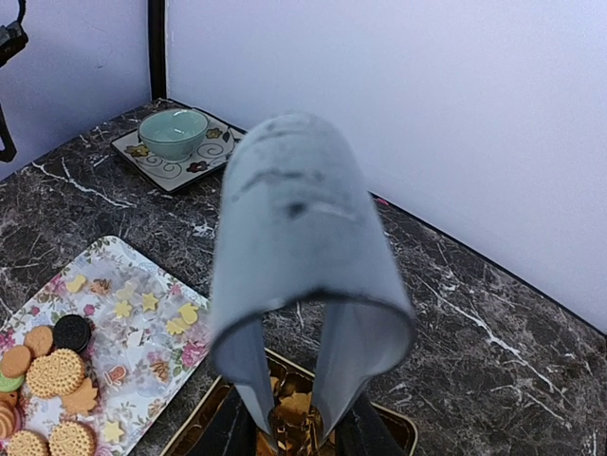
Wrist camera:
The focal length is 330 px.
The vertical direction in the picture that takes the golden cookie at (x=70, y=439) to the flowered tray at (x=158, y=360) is up.
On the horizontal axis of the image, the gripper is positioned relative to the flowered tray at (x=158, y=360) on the right.
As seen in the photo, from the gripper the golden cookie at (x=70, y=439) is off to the left.
